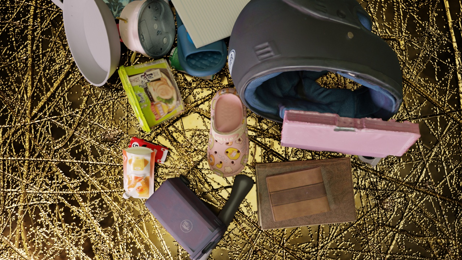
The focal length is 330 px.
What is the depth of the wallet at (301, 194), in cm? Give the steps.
Opposite edges: (269, 199), (325, 188)
Physical size across the line of sight ~ 12.0 cm
Size in the image = sqrt((325 - 269)**2 + (199 - 188)**2) = 57 px
Depth = focal length * physical size / size in the image = 330 * 12.0 / 57 = 69.5 cm
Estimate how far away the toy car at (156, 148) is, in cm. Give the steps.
Opposite edges: (129, 144), (166, 156)
Physical size across the line of sight ~ 8.8 cm
Size in the image = sqrt((166 - 129)**2 + (156 - 144)**2) = 39 px
Depth = focal length * physical size / size in the image = 330 * 8.8 / 39 = 74.5 cm
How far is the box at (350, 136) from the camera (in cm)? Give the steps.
Opposite edges: (282, 127), (416, 141)
Physical size across the line of sight ~ 26.5 cm
Size in the image = sqrt((416 - 282)**2 + (141 - 127)**2) = 135 px
Depth = focal length * physical size / size in the image = 330 * 26.5 / 135 = 64.8 cm
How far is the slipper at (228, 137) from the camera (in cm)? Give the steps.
Opposite edges: (233, 88), (226, 177)
Physical size across the line of sight ~ 19.2 cm
Size in the image = sqrt((233 - 226)**2 + (177 - 88)**2) = 89 px
Depth = focal length * physical size / size in the image = 330 * 19.2 / 89 = 71.2 cm
